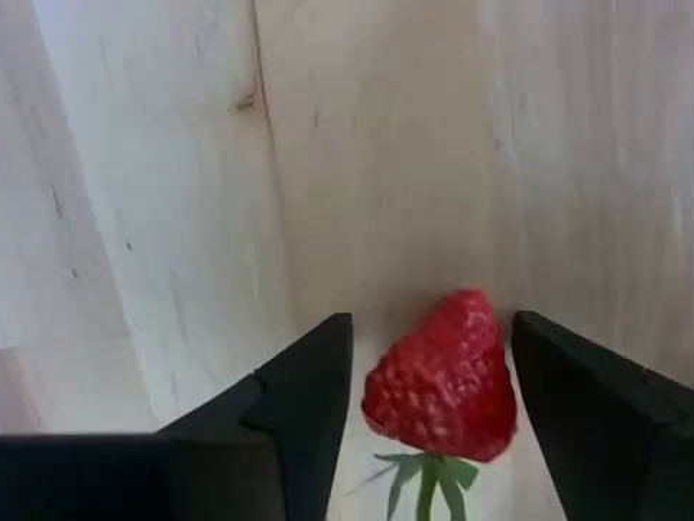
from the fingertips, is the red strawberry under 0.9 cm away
No

